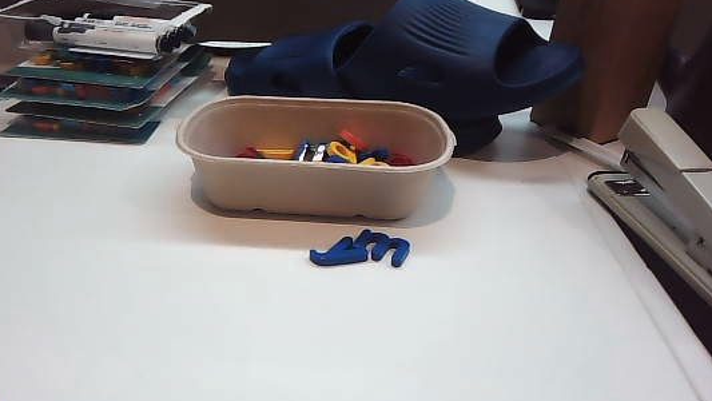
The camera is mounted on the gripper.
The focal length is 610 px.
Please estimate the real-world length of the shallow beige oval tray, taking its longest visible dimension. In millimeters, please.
172 millimetres
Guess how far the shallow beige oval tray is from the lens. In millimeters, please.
397 millimetres
